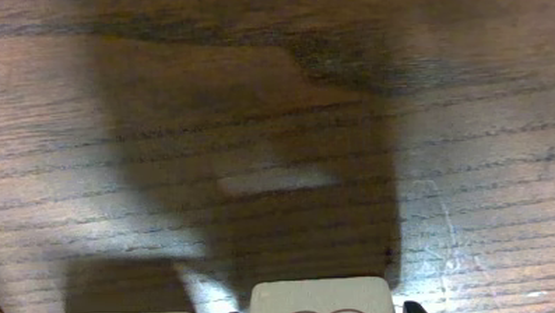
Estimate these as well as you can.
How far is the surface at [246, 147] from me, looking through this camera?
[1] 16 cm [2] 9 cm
2
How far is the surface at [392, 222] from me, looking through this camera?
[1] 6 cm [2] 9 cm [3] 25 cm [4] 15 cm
2
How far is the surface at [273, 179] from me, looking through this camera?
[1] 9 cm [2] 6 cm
1
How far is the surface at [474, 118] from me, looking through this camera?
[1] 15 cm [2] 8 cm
2
